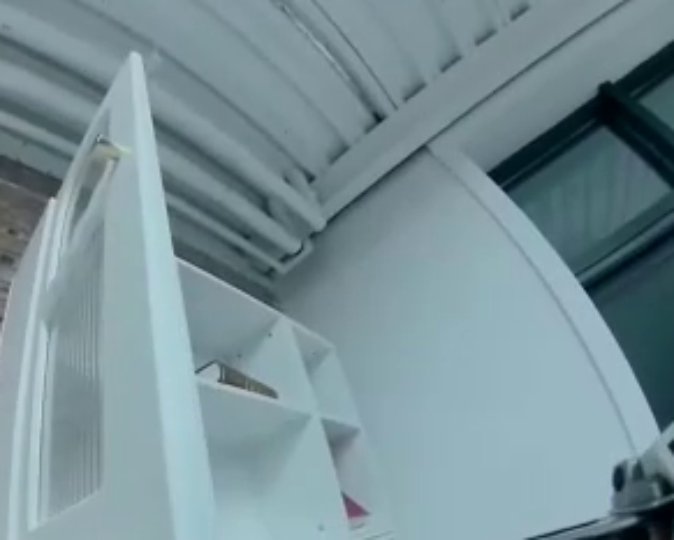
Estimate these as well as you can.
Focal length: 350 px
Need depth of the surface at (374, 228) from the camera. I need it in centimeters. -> Close to 182.7 cm.
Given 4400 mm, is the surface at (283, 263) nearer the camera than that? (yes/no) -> Yes
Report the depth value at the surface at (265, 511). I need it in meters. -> About 0.752 m.
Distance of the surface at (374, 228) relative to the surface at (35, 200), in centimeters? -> Straight line: 143.9 cm.
